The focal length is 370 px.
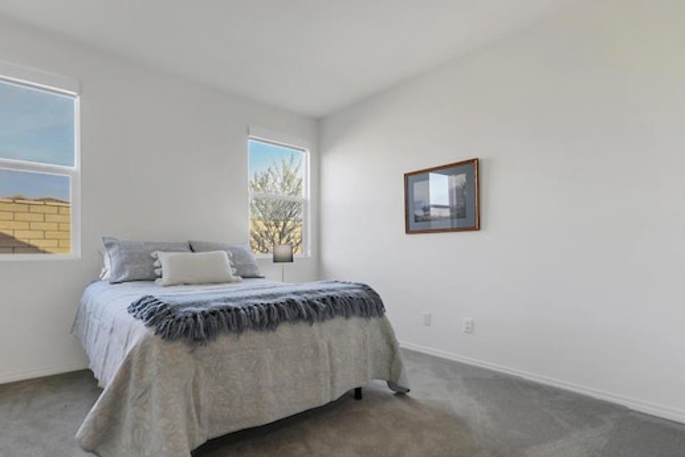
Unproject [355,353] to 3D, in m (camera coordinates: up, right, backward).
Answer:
(-0.75, 0.07, -2.17)

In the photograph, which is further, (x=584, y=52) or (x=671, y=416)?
(x=584, y=52)

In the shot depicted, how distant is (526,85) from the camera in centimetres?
288

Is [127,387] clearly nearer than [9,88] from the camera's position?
Yes

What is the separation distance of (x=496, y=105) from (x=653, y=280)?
1608 mm

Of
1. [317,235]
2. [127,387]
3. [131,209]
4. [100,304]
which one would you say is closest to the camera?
[127,387]

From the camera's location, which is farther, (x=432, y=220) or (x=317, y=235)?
(x=317, y=235)

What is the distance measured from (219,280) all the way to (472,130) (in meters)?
2.38

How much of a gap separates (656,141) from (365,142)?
2.40 metres

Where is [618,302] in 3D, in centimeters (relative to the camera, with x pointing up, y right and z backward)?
(-47, 171, -240)

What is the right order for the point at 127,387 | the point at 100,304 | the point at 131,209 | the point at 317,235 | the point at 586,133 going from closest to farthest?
the point at 127,387 → the point at 100,304 → the point at 586,133 → the point at 131,209 → the point at 317,235

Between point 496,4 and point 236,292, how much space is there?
8.27 ft

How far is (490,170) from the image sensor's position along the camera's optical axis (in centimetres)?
306

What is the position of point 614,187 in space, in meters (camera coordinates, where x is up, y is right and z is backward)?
(0.25, 1.69, -2.45)

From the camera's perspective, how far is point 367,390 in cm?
247

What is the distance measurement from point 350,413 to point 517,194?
2.01m

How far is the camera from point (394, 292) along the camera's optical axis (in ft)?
12.2

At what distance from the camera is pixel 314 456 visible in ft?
5.34

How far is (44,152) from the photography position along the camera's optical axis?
272cm

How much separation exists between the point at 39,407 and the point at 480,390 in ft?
9.11

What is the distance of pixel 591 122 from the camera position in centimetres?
256

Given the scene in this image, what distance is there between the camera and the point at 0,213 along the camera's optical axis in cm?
253

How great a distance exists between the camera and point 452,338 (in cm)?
321
